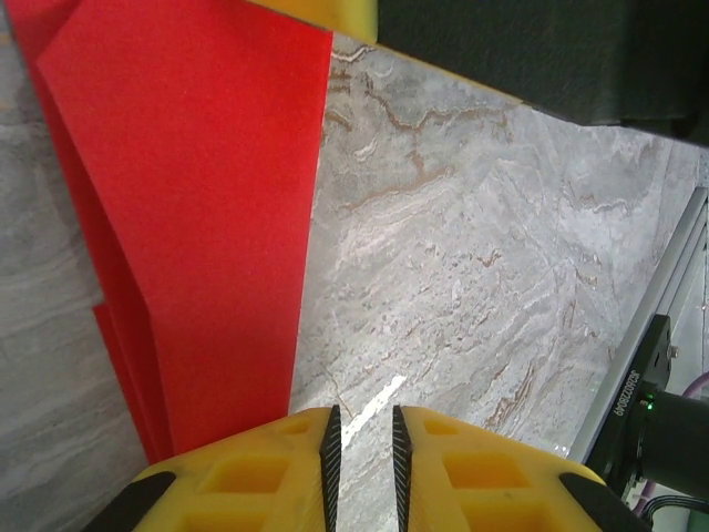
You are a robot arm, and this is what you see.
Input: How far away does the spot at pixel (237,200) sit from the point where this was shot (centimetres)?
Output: 8.4 centimetres
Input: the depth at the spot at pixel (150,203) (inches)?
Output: 2.9 inches
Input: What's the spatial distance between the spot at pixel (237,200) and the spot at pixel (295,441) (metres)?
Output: 0.045 metres
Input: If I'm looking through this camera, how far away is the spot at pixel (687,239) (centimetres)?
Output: 42.6 centimetres
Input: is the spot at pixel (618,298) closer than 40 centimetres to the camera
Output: Yes
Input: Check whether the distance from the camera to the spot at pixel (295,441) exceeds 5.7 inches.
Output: No
